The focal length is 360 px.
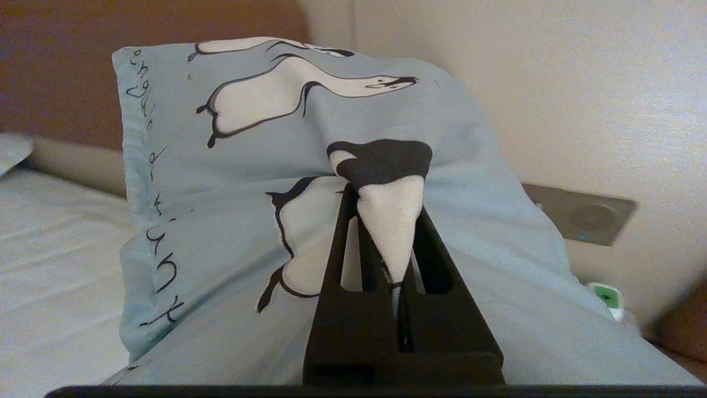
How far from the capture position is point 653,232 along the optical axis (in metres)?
0.462

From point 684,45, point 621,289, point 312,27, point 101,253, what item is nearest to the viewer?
point 684,45

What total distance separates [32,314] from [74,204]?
0.308m

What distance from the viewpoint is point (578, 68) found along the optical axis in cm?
35.6

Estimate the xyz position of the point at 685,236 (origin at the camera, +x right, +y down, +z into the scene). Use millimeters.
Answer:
(432, 48, 450)

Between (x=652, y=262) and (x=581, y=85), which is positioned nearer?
(x=581, y=85)

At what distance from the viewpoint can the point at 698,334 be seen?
53.7 centimetres

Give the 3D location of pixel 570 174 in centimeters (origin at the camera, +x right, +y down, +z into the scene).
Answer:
(27.6, -3.2, 44.2)

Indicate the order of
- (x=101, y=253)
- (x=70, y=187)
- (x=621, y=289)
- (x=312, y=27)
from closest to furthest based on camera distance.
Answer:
1. (x=312, y=27)
2. (x=621, y=289)
3. (x=101, y=253)
4. (x=70, y=187)

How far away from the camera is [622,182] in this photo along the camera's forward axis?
0.427m

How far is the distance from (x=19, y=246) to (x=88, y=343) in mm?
354

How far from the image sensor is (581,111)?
0.384 meters

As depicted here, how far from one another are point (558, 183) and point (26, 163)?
1.254 meters

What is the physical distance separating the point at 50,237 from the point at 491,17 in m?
0.937

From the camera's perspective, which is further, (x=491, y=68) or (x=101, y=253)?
(x=101, y=253)

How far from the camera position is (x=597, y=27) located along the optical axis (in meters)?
0.327

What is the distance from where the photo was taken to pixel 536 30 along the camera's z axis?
34.7 centimetres

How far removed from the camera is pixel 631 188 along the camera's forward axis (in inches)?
16.84

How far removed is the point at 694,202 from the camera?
16.28 inches

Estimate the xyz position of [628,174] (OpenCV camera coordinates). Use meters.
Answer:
(0.332, -0.030, 0.417)

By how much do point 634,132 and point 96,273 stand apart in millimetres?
890

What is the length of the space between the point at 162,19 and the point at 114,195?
1.850 ft

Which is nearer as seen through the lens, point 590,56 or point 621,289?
point 590,56
